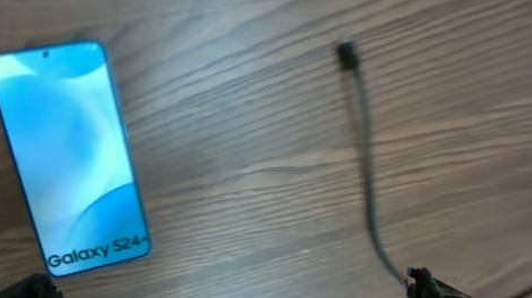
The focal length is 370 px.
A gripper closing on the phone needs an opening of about 75 mm.
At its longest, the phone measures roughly 156 mm.
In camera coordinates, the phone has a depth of 244 mm.
